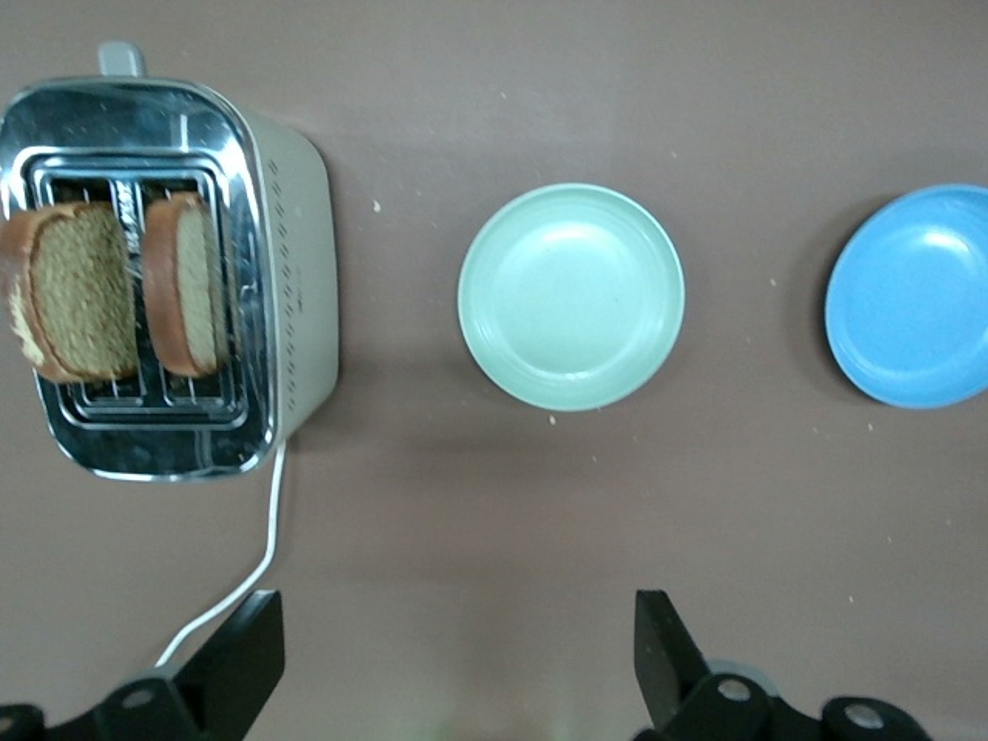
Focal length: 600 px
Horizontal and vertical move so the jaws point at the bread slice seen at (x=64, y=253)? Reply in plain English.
You'd go 23.9 cm to the left and 11.7 cm up.
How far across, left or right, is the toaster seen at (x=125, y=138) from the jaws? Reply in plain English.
That's 20.5 cm to the left.
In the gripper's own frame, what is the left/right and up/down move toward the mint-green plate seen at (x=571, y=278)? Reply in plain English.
7.5 cm to the right and 11.7 cm up to line up with the mint-green plate seen at (x=571, y=278).
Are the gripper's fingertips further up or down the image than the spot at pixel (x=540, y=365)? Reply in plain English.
In the image, the gripper's fingertips appear further down.
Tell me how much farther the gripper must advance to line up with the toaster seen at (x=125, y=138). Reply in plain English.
Around 19.3 cm to go.
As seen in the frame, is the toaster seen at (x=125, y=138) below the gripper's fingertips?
No.
